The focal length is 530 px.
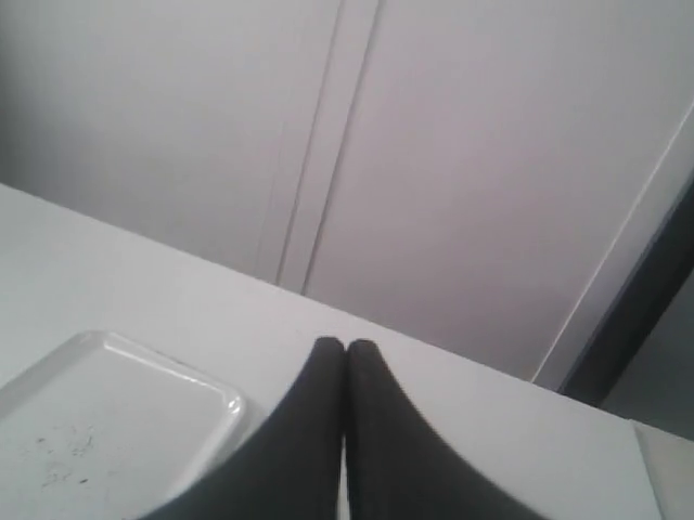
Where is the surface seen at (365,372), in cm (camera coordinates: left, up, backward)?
(-0.4, -2.5, -9.9)

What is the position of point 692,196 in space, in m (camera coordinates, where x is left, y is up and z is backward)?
(-0.609, 0.074, -0.950)

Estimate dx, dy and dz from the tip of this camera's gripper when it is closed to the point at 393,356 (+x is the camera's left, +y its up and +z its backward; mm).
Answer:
(-59, -116, -548)

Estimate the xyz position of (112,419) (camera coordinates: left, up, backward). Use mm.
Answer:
(210, -163, -486)

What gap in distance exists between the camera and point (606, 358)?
1088 millimetres

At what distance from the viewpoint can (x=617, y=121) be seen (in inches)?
37.67

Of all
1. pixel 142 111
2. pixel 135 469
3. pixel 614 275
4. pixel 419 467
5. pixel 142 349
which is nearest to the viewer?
pixel 419 467

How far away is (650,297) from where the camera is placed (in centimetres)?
100.7

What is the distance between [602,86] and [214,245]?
0.886 metres

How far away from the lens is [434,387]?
2.095 feet

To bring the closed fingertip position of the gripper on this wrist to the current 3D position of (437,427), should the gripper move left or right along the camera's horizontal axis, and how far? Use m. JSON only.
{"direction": "right", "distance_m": 0.100}

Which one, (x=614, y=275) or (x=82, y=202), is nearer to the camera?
(x=614, y=275)

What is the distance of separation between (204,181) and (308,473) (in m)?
1.206

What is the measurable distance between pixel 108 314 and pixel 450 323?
0.789 meters

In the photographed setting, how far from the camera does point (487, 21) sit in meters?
0.947

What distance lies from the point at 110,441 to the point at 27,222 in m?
0.378

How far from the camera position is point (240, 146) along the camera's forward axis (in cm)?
116.2

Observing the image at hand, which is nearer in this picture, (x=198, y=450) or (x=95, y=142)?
(x=198, y=450)

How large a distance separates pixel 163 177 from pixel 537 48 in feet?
2.748

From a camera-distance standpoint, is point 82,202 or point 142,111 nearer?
point 142,111

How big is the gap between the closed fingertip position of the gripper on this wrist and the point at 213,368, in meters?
0.489

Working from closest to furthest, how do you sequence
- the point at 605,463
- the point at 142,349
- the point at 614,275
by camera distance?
the point at 142,349, the point at 605,463, the point at 614,275

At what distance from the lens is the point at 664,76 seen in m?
0.913

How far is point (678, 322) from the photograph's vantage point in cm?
97.1

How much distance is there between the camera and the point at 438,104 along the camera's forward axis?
40.25 inches

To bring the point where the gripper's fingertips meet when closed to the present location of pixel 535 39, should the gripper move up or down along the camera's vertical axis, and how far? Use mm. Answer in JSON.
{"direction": "up", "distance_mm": 379}

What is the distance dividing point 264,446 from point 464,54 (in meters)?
1.000
